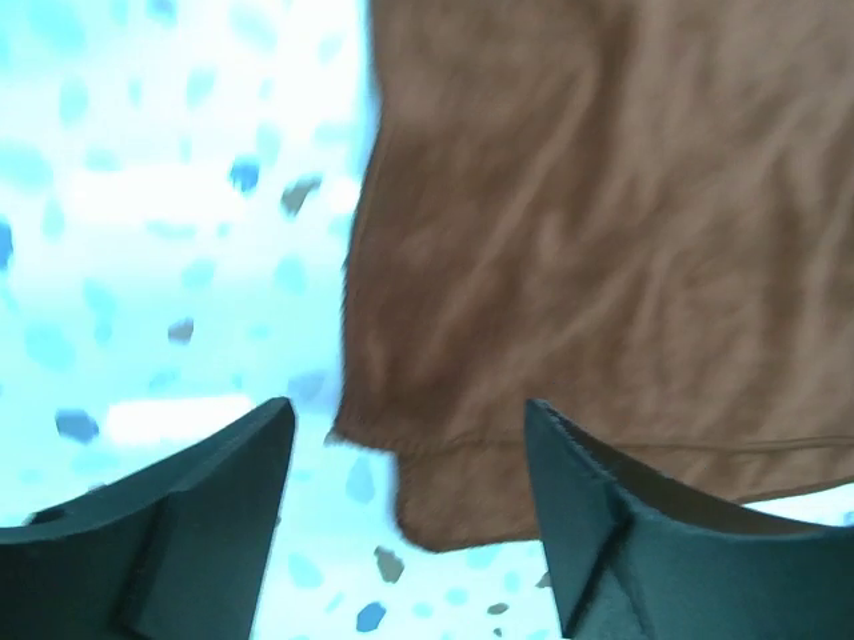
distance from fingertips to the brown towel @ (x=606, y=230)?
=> ~0.132 m
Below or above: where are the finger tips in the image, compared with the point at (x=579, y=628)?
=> above
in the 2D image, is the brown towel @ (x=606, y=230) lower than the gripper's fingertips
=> no
